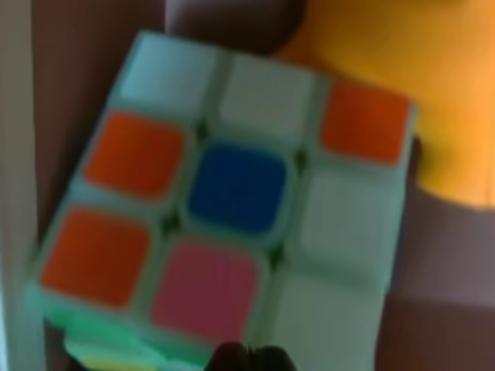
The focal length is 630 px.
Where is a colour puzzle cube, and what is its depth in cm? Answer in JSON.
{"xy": [224, 234], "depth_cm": 11.0}
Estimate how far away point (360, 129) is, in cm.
11.8
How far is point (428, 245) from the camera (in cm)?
18.0
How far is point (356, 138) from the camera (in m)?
0.117
